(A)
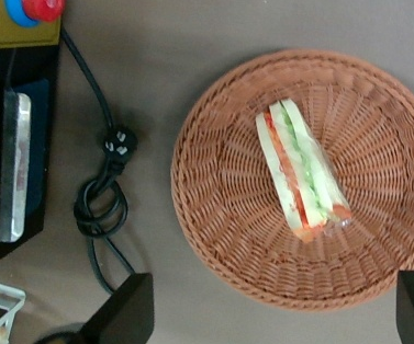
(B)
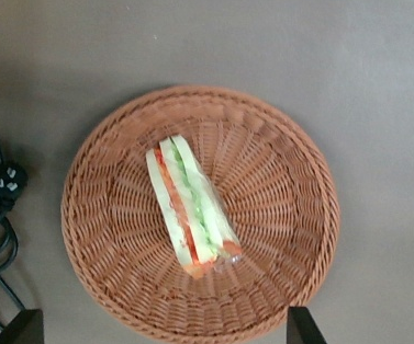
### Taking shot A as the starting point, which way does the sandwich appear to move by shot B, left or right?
Left

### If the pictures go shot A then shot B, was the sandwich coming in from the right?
Yes

